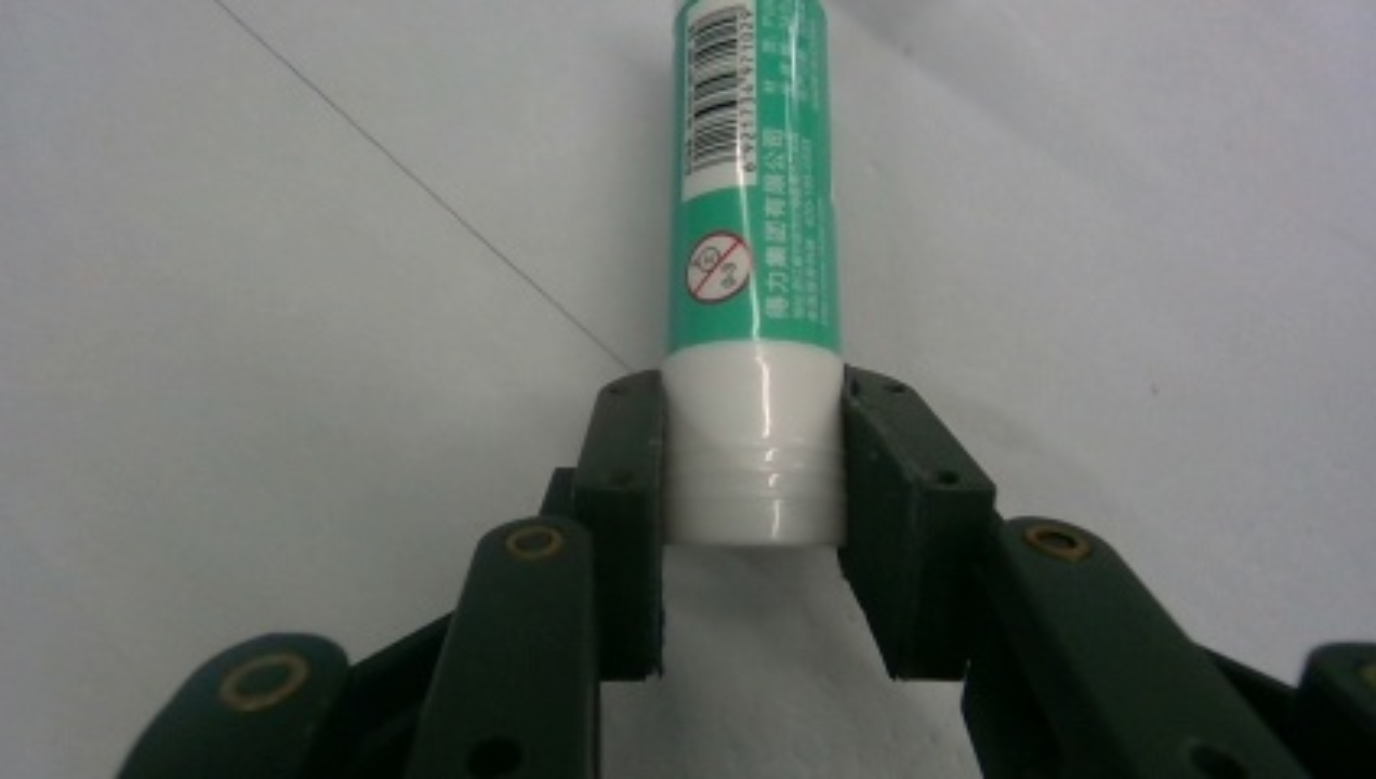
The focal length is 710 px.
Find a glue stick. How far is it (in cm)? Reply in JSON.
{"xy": [751, 365], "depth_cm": 8.8}
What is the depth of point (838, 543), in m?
0.088
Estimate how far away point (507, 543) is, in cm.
7.0
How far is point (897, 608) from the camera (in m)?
0.076
